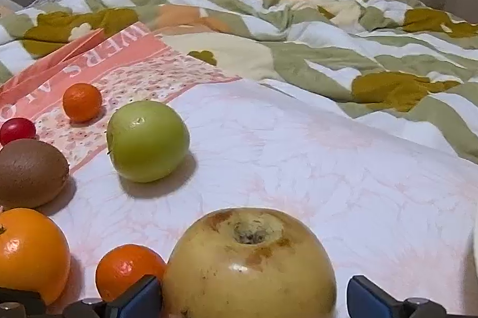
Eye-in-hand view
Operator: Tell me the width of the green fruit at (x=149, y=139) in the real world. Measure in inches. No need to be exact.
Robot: 2
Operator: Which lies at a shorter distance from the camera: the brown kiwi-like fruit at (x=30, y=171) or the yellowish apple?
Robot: yellowish apple
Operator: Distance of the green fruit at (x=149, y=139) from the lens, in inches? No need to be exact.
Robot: 9
